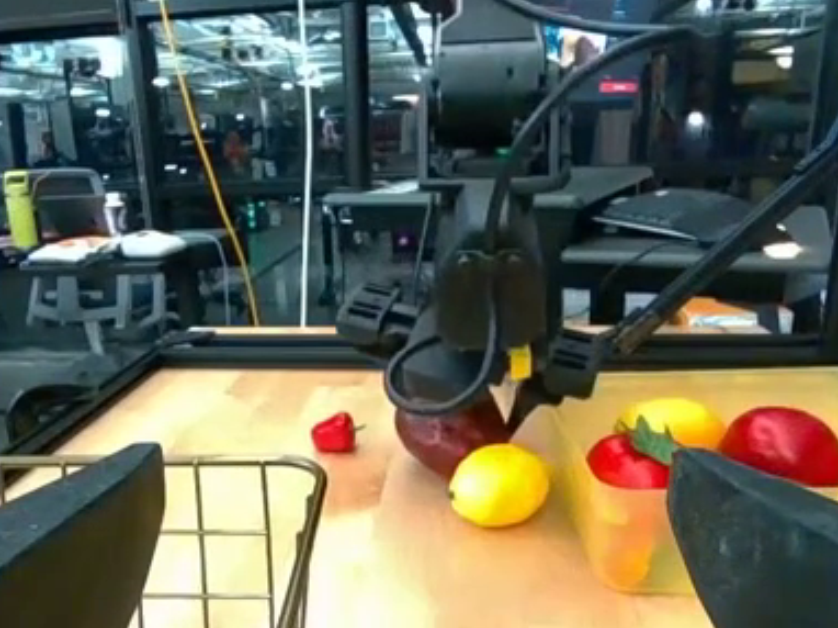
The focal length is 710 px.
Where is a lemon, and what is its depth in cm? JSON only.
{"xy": [501, 486], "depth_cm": 44.6}
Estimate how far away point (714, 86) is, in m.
2.958
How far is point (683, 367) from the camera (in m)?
0.732
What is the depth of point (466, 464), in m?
0.465
